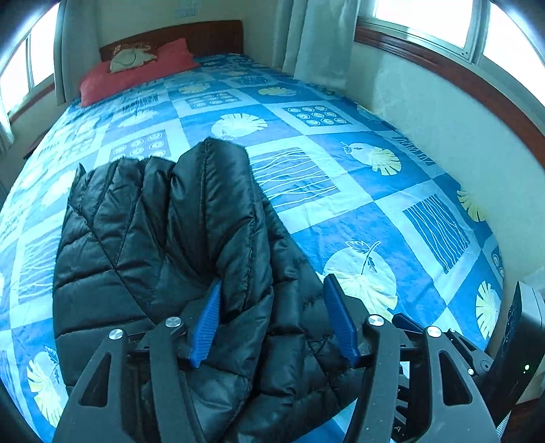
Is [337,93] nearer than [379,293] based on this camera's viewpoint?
No

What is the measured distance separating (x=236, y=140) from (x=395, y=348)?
0.45 metres

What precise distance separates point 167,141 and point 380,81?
692 mm

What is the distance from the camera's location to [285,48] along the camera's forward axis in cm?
70.0

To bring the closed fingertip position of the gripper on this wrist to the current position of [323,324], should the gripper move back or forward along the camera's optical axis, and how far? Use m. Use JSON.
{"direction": "forward", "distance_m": 0.037}

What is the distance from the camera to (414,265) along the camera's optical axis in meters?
0.27

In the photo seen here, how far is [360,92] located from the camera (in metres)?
0.60

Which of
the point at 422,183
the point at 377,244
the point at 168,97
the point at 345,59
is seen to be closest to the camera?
the point at 377,244

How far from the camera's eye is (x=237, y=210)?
16.1 cm

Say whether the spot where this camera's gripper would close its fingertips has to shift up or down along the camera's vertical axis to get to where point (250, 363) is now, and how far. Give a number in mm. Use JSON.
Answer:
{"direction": "down", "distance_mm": 62}

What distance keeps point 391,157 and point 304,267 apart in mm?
410

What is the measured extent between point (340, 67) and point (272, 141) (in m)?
0.44

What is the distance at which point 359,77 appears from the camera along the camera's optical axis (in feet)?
1.87

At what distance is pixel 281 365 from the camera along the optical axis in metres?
0.13

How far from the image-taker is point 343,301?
90 millimetres

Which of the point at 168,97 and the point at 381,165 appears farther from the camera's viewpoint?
the point at 168,97

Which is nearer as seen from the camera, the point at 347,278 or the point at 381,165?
the point at 347,278

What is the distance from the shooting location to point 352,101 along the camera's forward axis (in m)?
0.64

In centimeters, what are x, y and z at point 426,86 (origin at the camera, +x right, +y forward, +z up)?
(45.2, 38.4, 41.9)

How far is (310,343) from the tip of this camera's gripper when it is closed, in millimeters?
76

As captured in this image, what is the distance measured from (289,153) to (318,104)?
1.142ft

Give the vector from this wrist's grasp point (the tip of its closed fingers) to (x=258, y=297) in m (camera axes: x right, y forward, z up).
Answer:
(-0.012, 0.020, -0.018)

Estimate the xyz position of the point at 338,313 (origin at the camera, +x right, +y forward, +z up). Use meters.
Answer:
(0.030, 0.090, -0.041)

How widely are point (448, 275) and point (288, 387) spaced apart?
12.90 inches

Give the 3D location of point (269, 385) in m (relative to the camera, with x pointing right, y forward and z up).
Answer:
(-0.004, 0.121, -0.116)

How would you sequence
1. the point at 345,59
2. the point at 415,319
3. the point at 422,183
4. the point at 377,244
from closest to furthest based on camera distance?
the point at 415,319
the point at 377,244
the point at 422,183
the point at 345,59

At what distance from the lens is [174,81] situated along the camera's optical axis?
76.6cm
